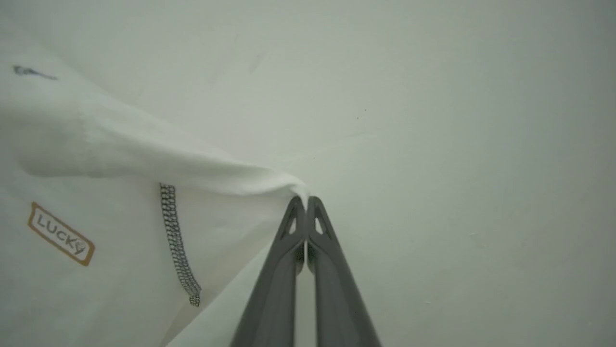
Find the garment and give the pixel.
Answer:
(96, 232)

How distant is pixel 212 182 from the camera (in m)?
0.126
